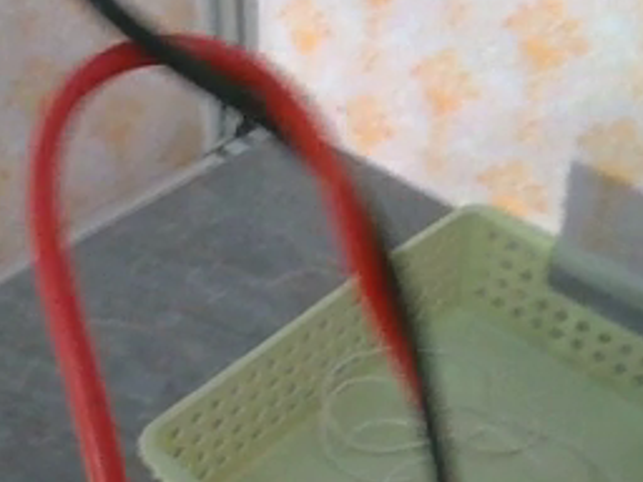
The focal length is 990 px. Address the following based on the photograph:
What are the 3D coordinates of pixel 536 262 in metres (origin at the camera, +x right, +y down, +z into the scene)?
(0.132, 0.015, 0.646)

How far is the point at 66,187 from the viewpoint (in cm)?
83.5

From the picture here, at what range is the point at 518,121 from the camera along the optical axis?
727 millimetres

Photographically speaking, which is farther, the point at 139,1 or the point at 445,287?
the point at 139,1

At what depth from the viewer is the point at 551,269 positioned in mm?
640

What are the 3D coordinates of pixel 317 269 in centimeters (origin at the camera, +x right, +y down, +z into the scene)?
(-0.4, 2.2, 73.9)

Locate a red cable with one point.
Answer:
[48,214]

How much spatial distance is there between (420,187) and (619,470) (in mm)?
303

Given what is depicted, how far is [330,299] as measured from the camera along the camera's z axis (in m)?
0.588

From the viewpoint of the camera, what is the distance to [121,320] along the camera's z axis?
69.3cm

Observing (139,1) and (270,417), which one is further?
(139,1)

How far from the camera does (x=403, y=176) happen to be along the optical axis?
2.735ft

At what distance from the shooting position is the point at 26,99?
2.506ft

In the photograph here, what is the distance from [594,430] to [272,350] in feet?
0.678

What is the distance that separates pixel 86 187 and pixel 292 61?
208 mm

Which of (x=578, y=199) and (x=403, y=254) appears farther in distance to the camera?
(x=578, y=199)

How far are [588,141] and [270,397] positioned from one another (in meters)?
0.283

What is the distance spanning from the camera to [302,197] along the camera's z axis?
2.658 ft
